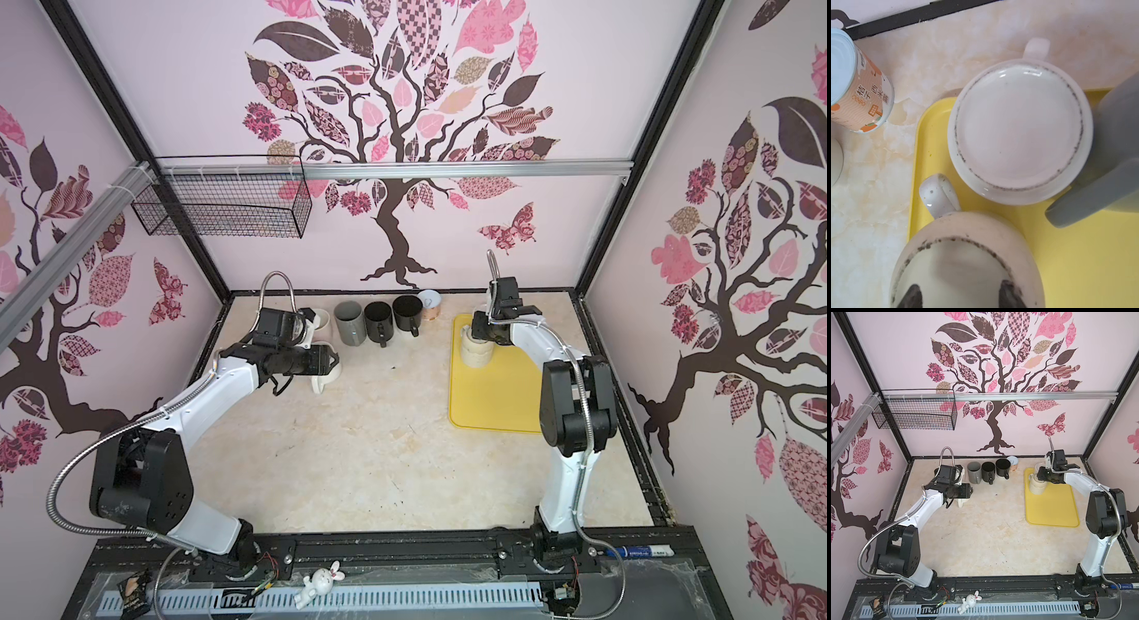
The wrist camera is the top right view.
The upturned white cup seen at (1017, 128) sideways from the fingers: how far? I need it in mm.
34 mm right
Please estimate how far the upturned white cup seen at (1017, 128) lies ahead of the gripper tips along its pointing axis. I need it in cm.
5.2 cm
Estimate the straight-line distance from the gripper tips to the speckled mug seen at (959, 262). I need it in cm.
1.3 cm
